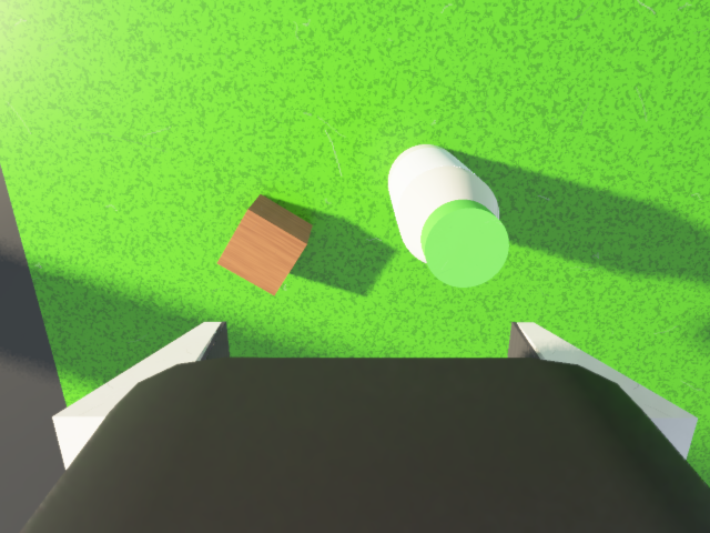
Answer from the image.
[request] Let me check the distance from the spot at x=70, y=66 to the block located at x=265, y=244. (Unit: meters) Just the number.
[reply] 0.143
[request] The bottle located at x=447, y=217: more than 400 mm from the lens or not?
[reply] nope
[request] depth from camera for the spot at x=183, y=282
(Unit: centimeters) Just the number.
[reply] 31.4
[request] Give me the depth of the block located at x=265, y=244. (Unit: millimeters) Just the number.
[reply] 267
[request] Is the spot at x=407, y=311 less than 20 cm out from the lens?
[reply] nope
